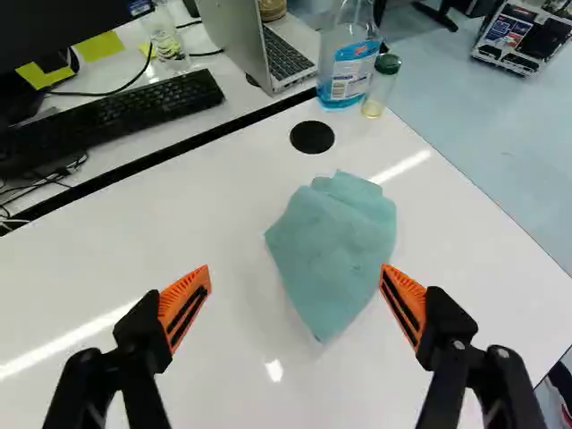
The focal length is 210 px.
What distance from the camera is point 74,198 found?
1.254 feet

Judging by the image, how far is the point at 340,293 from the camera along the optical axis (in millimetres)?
277

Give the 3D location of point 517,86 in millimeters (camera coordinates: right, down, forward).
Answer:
(1904, -1167, 1745)

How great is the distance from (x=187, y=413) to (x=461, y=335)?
30.9 centimetres

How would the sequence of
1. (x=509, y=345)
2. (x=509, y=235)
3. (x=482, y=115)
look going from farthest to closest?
(x=482, y=115) → (x=509, y=235) → (x=509, y=345)

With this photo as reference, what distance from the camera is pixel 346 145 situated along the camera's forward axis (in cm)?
42.1

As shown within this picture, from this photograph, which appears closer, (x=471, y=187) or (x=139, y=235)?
(x=139, y=235)

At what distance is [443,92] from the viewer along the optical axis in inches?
67.01

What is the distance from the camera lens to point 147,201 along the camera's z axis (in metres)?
0.37

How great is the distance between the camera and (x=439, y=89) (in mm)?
1716

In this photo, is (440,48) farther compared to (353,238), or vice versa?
(440,48)

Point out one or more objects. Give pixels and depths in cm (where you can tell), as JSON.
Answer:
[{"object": "spray bottle", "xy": [349, 63], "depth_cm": 37.8}, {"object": "small glass jar", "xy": [382, 85]}, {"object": "black round cap", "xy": [312, 136], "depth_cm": 42.9}, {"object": "green towel", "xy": [332, 242], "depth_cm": 27.8}, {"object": "keyboard", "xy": [112, 117], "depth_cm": 40.6}, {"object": "laptop", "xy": [260, 46], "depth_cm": 37.7}]

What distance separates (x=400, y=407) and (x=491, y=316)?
0.18m

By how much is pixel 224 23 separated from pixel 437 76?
6.864 feet

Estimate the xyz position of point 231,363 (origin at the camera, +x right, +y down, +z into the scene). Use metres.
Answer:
(-0.081, 0.180, 0.271)

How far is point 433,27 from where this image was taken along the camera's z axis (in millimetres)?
2135

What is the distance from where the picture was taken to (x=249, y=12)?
1.127 feet

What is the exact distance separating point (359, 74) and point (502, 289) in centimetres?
43.2
